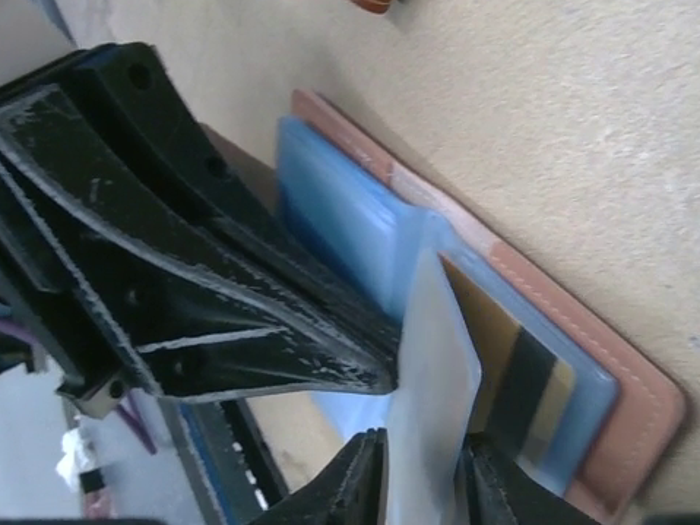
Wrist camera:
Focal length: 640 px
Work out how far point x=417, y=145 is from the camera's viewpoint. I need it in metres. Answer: Somewhere near 0.180 m.
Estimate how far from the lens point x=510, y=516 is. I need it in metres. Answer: It's about 0.083 m away.
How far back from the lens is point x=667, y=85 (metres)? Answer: Approximately 0.112 m.
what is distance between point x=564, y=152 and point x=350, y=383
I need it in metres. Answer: About 0.094 m apart.
